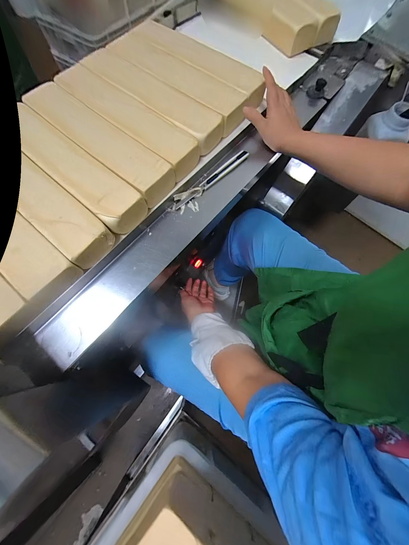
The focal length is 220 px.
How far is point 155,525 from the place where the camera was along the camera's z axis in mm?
248

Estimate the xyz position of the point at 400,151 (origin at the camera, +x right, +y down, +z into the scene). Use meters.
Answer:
(0.302, -0.188, 0.335)

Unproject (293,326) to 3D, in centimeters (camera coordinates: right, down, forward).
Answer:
(15.9, 9.6, 38.5)

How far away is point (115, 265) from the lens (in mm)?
377

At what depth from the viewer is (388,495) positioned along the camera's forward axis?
0.120 meters

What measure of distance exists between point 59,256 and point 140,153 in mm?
231

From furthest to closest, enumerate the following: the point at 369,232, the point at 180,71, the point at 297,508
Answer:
the point at 369,232
the point at 180,71
the point at 297,508

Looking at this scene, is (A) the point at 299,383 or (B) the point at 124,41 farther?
(B) the point at 124,41

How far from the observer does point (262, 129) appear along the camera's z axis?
0.421m

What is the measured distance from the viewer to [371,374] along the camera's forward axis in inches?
7.26

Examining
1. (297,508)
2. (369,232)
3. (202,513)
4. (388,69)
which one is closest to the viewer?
(297,508)

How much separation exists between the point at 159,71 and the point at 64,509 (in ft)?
5.247

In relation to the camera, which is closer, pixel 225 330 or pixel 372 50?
pixel 225 330

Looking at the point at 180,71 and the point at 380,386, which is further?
the point at 180,71

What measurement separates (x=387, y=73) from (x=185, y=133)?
0.561 m

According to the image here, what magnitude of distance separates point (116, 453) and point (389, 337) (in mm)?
1278

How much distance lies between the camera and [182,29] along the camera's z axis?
2.023ft

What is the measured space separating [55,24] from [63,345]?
139.9 centimetres

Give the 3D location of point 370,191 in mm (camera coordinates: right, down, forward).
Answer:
(283, -139, 369)

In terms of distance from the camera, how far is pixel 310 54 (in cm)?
58.5

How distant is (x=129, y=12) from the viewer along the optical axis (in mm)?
964

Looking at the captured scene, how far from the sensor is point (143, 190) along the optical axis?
0.370 meters

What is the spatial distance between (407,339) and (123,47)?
75.1 cm
